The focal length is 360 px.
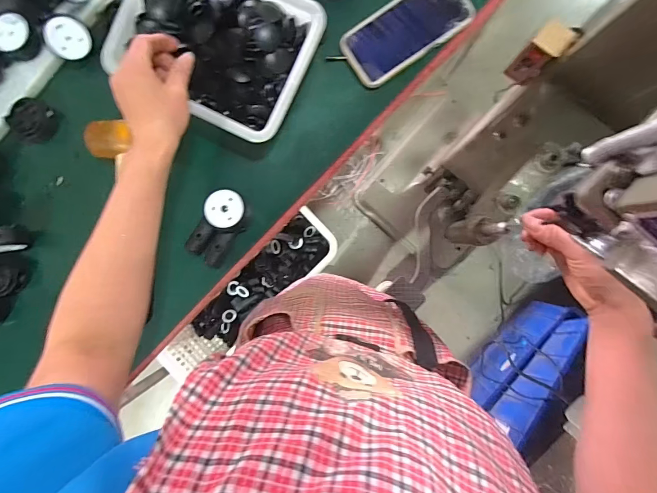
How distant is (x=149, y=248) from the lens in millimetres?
392

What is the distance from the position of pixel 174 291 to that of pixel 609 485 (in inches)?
20.77

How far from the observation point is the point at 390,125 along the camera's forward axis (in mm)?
1397

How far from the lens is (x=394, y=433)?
224mm

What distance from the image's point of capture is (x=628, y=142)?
0.20m

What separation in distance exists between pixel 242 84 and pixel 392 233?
0.95 metres

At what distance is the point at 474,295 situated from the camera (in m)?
1.37

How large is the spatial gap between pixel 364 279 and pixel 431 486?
1.25 metres

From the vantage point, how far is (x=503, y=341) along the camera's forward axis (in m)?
1.27

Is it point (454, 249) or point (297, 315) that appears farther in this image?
point (454, 249)

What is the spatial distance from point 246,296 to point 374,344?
88.4cm

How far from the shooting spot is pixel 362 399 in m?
0.25

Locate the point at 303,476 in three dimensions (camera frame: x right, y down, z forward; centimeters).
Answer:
(-1.3, 12.2, 18.6)

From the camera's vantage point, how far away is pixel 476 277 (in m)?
1.36

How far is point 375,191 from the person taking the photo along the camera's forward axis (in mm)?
1301

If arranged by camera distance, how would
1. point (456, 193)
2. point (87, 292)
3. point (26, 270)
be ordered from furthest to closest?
point (456, 193)
point (26, 270)
point (87, 292)

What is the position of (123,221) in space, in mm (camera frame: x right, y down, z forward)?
(-209, -25, 361)

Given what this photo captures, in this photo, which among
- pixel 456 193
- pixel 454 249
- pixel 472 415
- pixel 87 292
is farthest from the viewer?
pixel 454 249

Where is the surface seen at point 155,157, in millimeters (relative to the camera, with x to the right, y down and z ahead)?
(-183, -94, 376)

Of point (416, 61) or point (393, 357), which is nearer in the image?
point (393, 357)

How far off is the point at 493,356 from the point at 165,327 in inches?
45.52

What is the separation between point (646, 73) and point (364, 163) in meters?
0.96

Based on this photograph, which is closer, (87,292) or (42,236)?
(87,292)
